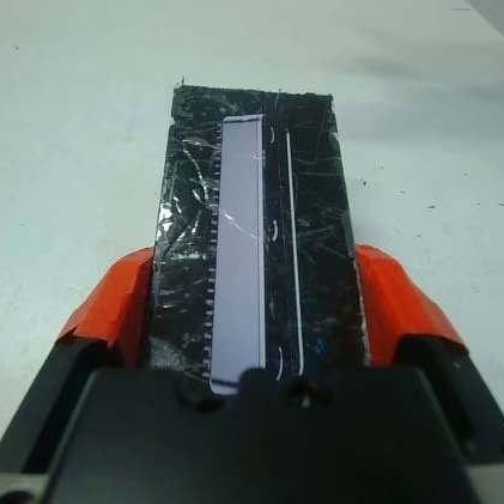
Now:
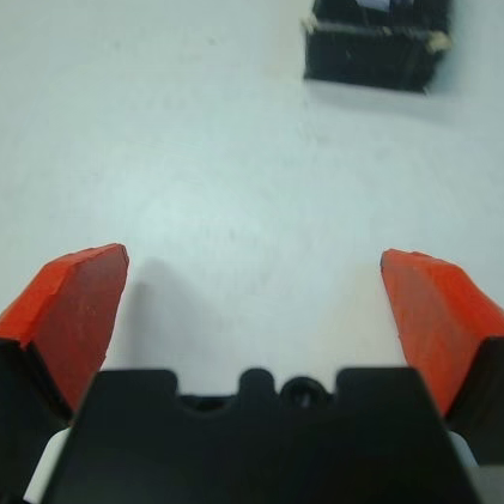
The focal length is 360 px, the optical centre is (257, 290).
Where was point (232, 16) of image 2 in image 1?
[21, 340]
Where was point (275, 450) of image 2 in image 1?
on the gripper
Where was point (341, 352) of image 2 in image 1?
out of view
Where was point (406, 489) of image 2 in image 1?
on the gripper
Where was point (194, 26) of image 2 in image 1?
out of view
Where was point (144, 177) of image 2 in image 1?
out of view
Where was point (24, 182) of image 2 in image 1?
out of view
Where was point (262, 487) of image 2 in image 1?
on the gripper
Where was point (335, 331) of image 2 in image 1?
out of view
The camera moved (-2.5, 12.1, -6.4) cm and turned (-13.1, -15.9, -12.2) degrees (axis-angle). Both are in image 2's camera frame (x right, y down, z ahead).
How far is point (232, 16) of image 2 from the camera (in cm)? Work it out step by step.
In image 1: (21, 340)
Lens distortion: small
With the camera's turn undone = (21, 340) rotated by (13.1, 15.9, 12.2) degrees = (147, 221)
Disparity in y = 221 - 16 = 205 px
Pixels from centre = 221 - 290 = -69 px
Depth = (focal length * move down - pixels from centre * move ahead) / disparity = (360 * 12.1 - (-69) * (-6.4)) / 205 = (4356 - 441.6) / 205 = 3914.4 / 205 = 19.1 cm
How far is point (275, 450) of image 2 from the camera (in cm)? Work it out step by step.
In image 1: it moves with the camera, so can't triangulate
Depth by eye ≈ 4.7 cm
